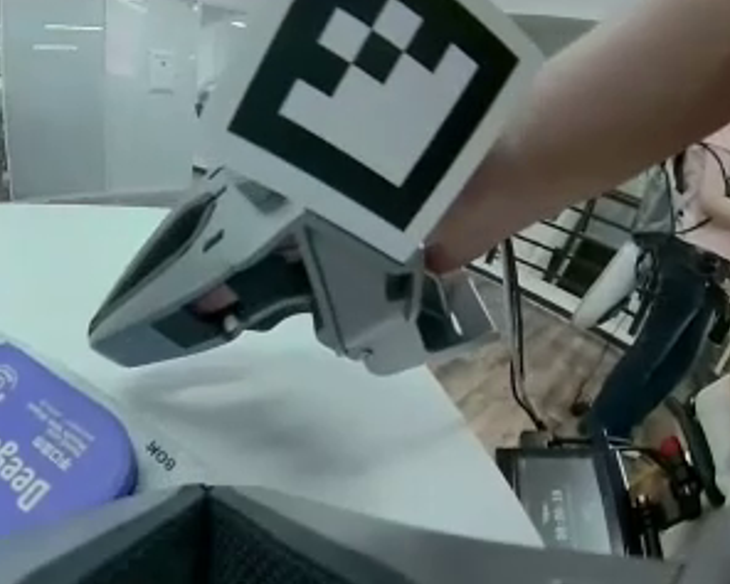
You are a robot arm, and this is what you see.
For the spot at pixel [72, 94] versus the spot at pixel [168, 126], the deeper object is the spot at pixel [168, 126].
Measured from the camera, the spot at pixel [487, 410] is 1.7 metres away.
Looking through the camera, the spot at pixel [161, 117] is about 3.6 metres away.
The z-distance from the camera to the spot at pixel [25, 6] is 2.1 metres.
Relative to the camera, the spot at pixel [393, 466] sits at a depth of 0.2 metres.
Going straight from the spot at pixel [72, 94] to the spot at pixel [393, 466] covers 4.4 metres.
